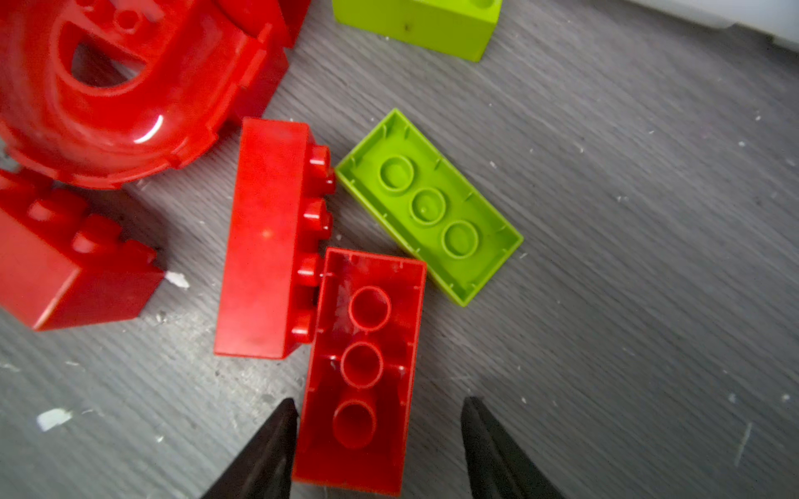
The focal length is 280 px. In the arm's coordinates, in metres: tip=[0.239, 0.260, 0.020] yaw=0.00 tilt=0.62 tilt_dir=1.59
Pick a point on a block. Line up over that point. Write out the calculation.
Block: at (359, 385)
Where the gripper would land: (379, 410)
Error right in the picture ≈ -0.006 m
Error up in the picture ≈ 0.011 m
Picture right, in the arm's axes = (cos(yaw), sin(yaw)) = (cos(0.00), sin(0.00)) = (1.000, 0.000)
Picture up, in the arm's axes = (-sin(yaw), cos(yaw)) = (0.000, 1.000)
Move = error right * picture right + error up * picture up = -0.006 * (1.000, 0.000) + 0.011 * (0.000, 1.000) = (-0.006, 0.011) m
New position = tip + move = (0.239, 0.260) + (-0.006, 0.011) = (0.233, 0.271) m
Distance to move = sqrt((-0.006)^2 + 0.011^2) = 0.013 m
Lined up before moving (within 0.02 m)? 0.013 < 0.02, so yes
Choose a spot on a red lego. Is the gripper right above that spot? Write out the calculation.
Red lego: at (76, 277)
Where the gripper would land: (379, 410)
Error right in the picture ≈ -0.082 m
Error up in the picture ≈ 0.041 m
Picture right, in the arm's axes = (cos(yaw), sin(yaw)) = (cos(0.00), sin(0.00)) = (1.000, 0.000)
Picture up, in the arm's axes = (-sin(yaw), cos(yaw)) = (0.000, 1.000)
Move = error right * picture right + error up * picture up = -0.082 * (1.000, 0.000) + 0.041 * (0.000, 1.000) = (-0.082, 0.041) m
New position = tip + move = (0.239, 0.260) + (-0.082, 0.041) = (0.157, 0.301) m
Distance to move = sqrt((-0.082)^2 + 0.041^2) = 0.092 m
Lined up (within 0.02 m)? 0.092 >= 0.02, so no
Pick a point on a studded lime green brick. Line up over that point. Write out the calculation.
Studded lime green brick: at (450, 26)
Where the gripper would land: (379, 410)
Error right in the picture ≈ 0.028 m
Error up in the picture ≈ 0.130 m
Picture right, in the arm's axes = (cos(yaw), sin(yaw)) = (cos(0.00), sin(0.00)) = (1.000, 0.000)
Picture up, in the arm's axes = (-sin(yaw), cos(yaw)) = (0.000, 1.000)
Move = error right * picture right + error up * picture up = 0.028 * (1.000, 0.000) + 0.130 * (0.000, 1.000) = (0.028, 0.130) m
New position = tip + move = (0.239, 0.260) + (0.028, 0.130) = (0.267, 0.390) m
Distance to move = sqrt(0.028^2 + 0.130^2) = 0.133 m
Lined up before moving (within 0.02 m)? 0.133 >= 0.02, so no
